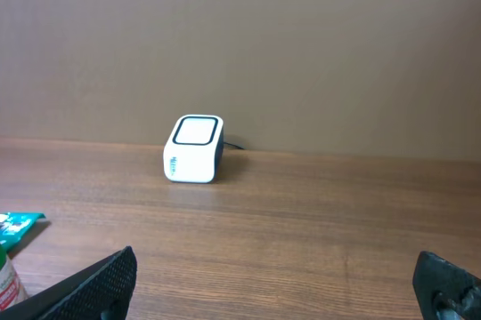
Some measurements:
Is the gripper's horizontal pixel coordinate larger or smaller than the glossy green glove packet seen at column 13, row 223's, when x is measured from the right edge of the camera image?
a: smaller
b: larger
a: smaller
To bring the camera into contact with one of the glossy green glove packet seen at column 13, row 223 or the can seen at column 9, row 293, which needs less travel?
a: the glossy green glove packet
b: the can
b: the can
